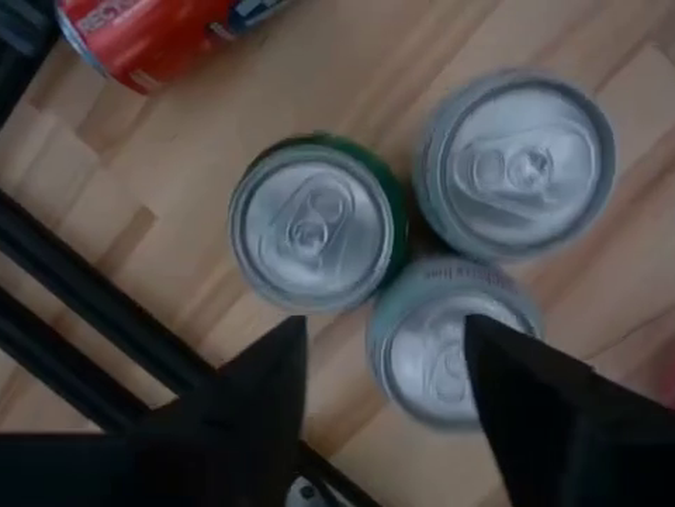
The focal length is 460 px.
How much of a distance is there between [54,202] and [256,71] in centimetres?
14.6

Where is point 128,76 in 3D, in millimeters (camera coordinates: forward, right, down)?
(210, -96, -81)

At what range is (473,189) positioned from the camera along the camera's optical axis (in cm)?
13.5

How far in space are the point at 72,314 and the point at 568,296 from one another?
30.3 centimetres

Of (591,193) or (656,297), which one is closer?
(591,193)

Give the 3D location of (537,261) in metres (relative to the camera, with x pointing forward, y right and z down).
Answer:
(0.259, 0.115, 0.004)

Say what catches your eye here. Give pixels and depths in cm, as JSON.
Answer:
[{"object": "black frame rail", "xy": [56, 268], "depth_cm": 26.7}]

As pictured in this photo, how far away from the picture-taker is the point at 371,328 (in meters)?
0.157

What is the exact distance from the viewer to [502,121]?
0.132 meters

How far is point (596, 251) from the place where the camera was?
0.839ft

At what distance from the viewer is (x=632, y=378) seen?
0.268m

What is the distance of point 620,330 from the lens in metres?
0.263

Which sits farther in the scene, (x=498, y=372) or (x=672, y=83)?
(x=672, y=83)

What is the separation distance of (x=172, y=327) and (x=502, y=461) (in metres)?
0.240

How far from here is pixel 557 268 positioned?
0.850ft

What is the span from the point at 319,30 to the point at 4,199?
211mm

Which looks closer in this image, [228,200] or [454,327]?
[454,327]

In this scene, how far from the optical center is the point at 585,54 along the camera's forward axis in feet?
0.779
